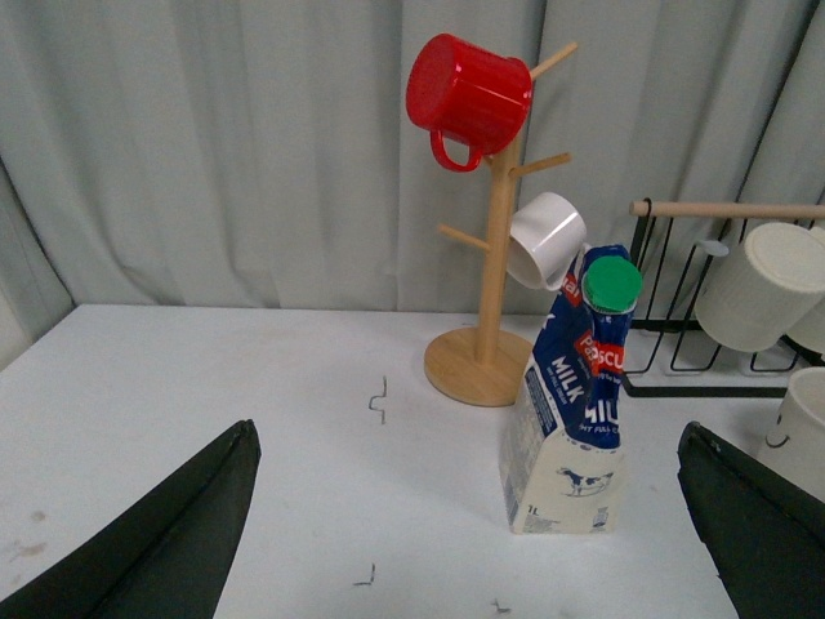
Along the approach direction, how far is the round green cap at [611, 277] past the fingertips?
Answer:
approximately 17.7 centimeters
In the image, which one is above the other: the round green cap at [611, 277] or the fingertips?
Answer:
the round green cap at [611, 277]
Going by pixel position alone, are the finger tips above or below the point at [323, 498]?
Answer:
above
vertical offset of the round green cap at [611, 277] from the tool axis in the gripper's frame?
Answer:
5.3 centimeters down
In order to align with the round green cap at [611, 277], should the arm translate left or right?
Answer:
right
